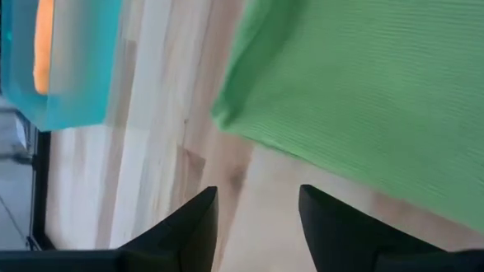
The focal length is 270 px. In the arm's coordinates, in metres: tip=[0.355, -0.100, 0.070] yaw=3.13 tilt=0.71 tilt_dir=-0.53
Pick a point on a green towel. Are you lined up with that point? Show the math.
Green towel: at (357, 91)
Where the gripper would land, going straight down: (322, 178)
Offset right in the image ≈ 0.021 m
Offset up in the image ≈ 0.053 m
Image right, in the arm's axes = (cos(yaw), sin(yaw)) = (cos(3.13), sin(3.13)) = (-1.000, 0.012)
Image up, in the arm's axes = (-sin(yaw), cos(yaw)) = (-0.012, -1.000)
Move = offset right × image right + offset up × image up = 0.021 × (-1.000, 0.012) + 0.053 × (-0.012, -1.000) = (-0.022, -0.053) m
Target = tip + move = (0.355, -0.100) + (-0.022, -0.053) = (0.333, -0.153) m
Distance to move = √((-0.022)² + (-0.053)²) = 0.057 m
Lined up (within 0.02 m)? 0.057 ≥ 0.02, so no
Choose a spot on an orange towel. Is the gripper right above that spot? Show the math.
Orange towel: at (44, 16)
Where the gripper would land, going straight down: (322, 178)
Offset right in the image ≈ -0.344 m
Offset up in the image ≈ 0.191 m
Image right, in the arm's axes = (cos(yaw), sin(yaw)) = (cos(3.13), sin(3.13)) = (-1.000, 0.012)
Image up, in the arm's axes = (-sin(yaw), cos(yaw)) = (-0.012, -1.000)
Move = offset right × image right + offset up × image up = -0.344 × (-1.000, 0.012) + 0.191 × (-0.012, -1.000) = (0.342, -0.195) m
Target = tip + move = (0.355, -0.100) + (0.342, -0.195) = (0.697, -0.295) m
Distance to move = √(0.342² + (-0.195)²) = 0.394 m
Lined up (within 0.02 m)? 0.394 ≥ 0.02, so no
